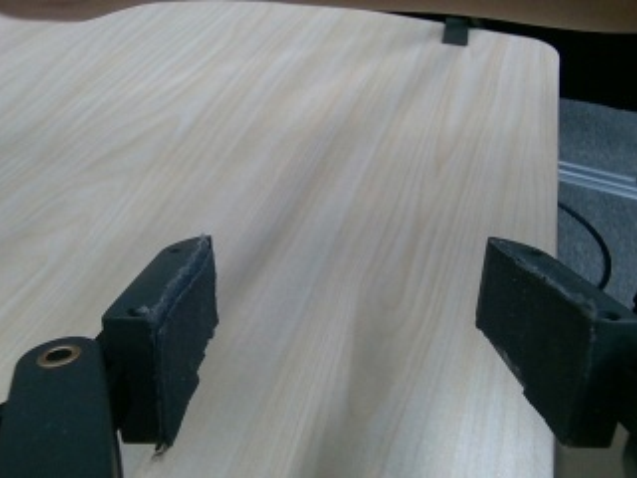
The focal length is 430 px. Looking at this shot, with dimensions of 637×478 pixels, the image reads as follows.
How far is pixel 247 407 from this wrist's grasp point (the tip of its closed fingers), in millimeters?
84

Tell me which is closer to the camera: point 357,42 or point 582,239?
point 357,42

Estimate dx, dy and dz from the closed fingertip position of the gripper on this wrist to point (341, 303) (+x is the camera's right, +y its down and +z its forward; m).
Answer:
(0.002, 0.023, 0.081)

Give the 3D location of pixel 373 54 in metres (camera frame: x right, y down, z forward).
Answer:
(0.043, -0.146, 0.342)

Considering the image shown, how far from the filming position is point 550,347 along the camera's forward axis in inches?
3.05

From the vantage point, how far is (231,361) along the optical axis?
0.572ft

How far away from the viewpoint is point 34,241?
0.690ft

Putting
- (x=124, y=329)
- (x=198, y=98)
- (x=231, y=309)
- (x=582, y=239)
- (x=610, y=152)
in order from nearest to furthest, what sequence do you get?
(x=124, y=329) < (x=231, y=309) < (x=198, y=98) < (x=582, y=239) < (x=610, y=152)

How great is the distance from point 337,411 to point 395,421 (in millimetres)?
22

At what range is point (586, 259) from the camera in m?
1.06

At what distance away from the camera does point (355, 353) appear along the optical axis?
0.18 m

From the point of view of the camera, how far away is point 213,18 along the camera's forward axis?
37.6cm

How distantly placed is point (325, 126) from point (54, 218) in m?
0.17

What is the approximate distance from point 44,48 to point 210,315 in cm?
35.0

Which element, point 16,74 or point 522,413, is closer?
point 522,413

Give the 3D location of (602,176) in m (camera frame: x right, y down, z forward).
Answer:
(0.807, -0.178, 1.236)

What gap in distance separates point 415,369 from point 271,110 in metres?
0.19

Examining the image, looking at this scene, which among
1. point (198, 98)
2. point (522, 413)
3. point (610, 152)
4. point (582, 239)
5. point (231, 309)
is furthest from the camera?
point (610, 152)

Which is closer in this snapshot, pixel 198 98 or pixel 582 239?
pixel 198 98

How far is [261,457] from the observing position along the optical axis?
15.2 cm

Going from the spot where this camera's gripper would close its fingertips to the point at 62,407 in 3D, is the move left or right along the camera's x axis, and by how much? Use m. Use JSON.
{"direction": "left", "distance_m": 0.041}

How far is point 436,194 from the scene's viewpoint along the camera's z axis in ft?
0.79

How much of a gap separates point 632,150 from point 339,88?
4.613 feet

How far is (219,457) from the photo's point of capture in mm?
151

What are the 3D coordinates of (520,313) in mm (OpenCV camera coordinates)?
(40, 15, 87)

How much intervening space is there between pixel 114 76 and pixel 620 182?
4.421 feet

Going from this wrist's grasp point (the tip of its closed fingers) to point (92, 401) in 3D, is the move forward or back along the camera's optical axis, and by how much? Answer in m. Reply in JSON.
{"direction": "back", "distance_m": 0.057}
